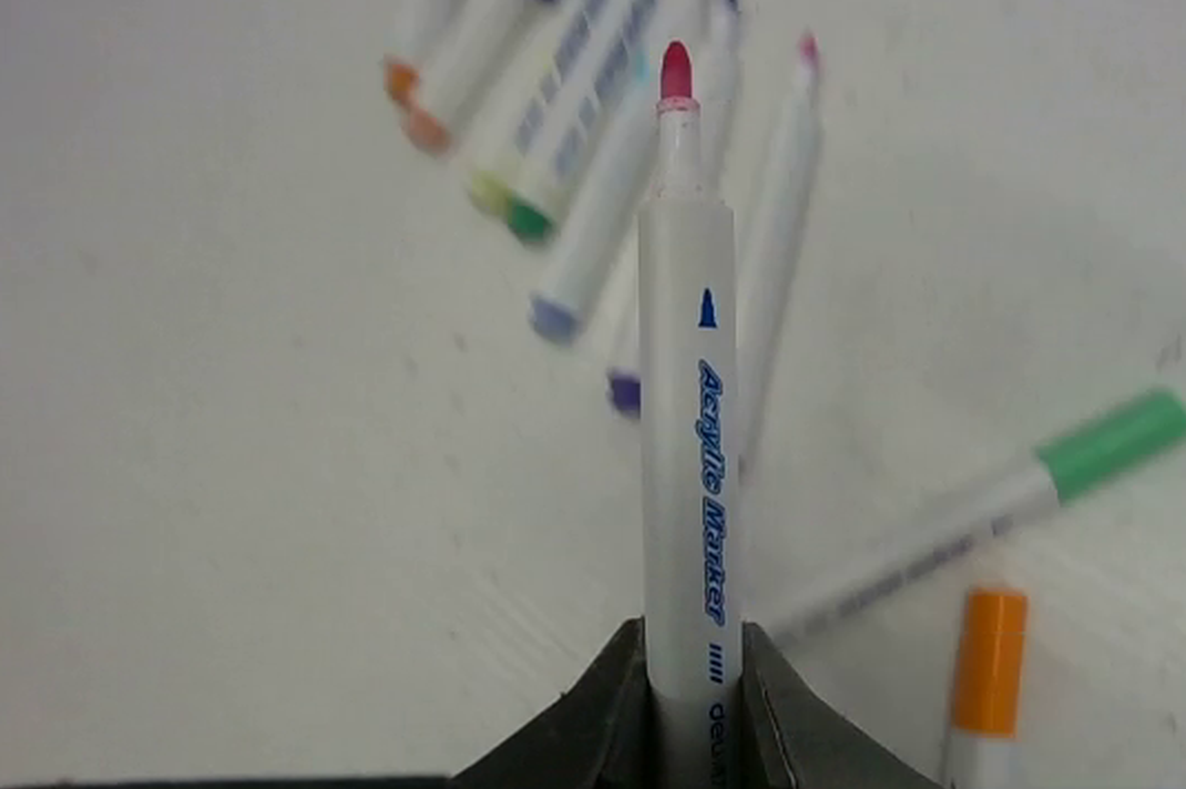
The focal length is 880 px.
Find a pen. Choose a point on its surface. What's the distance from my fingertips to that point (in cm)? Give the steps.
Where the fingertips would meet: pixel (694, 608), depth ~ 14.9 cm
Pen: pixel (688, 224), depth ~ 11.1 cm
Forward = object depth - fingertip depth = 11.1 - 14.9 = -3.8 cm
Right of the fingertips ~ 0.0 cm
Down from the fingertips ~ -5.3 cm
Total distance = sqrt(forward**2 + right**2 + down**2) = sqrt((-3.8)**2 + 0.0**2 + (-5.3)**2) = 6.5 cm
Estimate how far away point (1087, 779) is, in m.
0.182
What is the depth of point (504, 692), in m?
0.215
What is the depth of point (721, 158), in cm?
21.9
